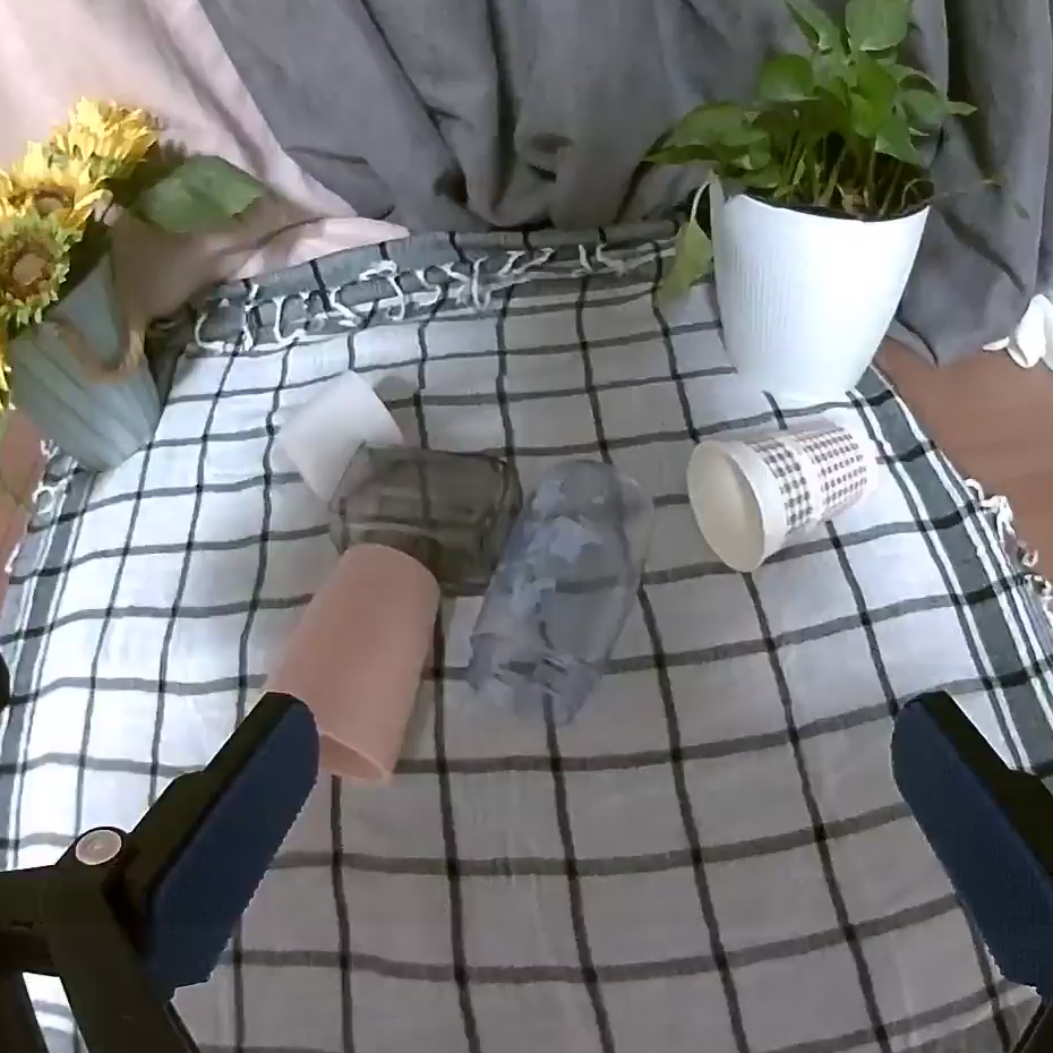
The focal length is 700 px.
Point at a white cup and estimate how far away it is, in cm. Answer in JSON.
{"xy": [765, 488], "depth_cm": 34.6}
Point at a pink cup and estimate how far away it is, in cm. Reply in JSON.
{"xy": [357, 651], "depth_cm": 30.4}
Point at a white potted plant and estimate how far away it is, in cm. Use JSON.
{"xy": [822, 181], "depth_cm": 39.3}
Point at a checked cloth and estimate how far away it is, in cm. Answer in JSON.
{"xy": [671, 923], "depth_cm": 27.2}
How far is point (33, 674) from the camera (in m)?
0.354
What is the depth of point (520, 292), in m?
0.555
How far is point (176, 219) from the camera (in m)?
0.402
